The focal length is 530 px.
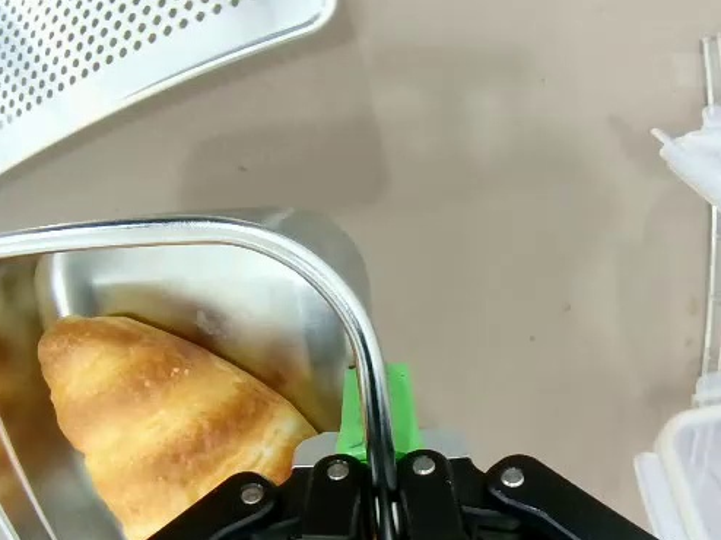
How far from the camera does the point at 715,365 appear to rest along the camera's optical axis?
271mm

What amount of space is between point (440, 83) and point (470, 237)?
0.273 ft

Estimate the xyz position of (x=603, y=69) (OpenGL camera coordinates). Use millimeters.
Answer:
(126, 107, -245)

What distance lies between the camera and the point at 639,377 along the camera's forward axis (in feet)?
0.93

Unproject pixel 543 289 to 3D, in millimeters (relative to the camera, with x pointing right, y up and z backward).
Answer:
(101, -10, -280)

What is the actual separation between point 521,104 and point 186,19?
0.634 feet

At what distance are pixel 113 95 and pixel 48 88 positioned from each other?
0.06 meters

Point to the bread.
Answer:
[170,416]

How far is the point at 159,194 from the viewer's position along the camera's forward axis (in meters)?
0.30

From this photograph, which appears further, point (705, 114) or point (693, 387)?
point (693, 387)

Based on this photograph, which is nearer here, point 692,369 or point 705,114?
point 705,114

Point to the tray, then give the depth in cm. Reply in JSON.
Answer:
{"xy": [118, 29], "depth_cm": 27.6}

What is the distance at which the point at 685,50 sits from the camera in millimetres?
233

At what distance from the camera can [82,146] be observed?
30.2 centimetres

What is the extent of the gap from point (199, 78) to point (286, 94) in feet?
0.18

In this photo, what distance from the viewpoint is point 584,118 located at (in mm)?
254

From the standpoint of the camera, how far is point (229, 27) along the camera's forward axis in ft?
0.89

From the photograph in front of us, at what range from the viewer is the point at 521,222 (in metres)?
0.27
